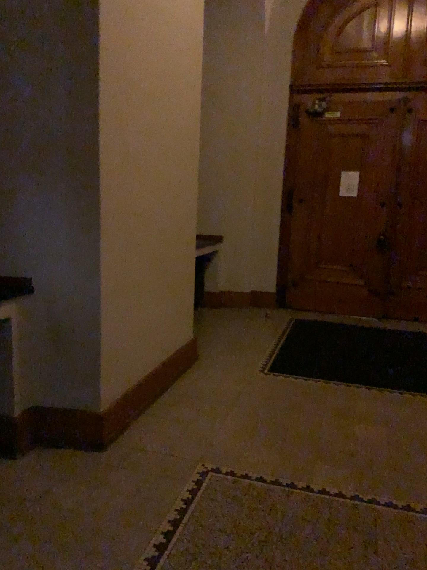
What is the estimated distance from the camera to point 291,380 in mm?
3756

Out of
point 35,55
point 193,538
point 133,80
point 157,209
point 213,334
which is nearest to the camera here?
point 193,538

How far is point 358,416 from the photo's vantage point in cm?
315

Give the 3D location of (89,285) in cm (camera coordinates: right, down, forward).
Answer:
(-67, 3, 256)

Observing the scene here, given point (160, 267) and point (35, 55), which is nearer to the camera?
point (35, 55)

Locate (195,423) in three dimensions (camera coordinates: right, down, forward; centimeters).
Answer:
(-11, 91, 299)

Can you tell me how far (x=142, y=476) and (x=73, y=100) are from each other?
1.94 m

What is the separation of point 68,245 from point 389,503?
206 cm

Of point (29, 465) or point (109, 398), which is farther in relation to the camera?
point (109, 398)

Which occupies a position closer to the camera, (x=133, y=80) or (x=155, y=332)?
(x=133, y=80)

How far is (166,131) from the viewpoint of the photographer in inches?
129

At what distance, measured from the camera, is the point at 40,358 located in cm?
264

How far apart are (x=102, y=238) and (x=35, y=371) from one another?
0.84 m

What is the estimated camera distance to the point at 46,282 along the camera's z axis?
260 cm

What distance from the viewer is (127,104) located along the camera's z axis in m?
2.64

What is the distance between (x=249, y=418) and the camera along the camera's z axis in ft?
10.1

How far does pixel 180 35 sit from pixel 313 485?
304 cm

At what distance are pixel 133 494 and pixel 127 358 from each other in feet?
2.88

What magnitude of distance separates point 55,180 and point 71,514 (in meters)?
1.62

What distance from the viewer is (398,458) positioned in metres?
2.63

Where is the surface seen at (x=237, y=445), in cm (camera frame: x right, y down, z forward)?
(15, 96, 272)

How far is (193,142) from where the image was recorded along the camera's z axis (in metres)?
3.87

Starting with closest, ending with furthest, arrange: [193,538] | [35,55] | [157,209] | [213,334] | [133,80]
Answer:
[193,538] < [35,55] < [133,80] < [157,209] < [213,334]
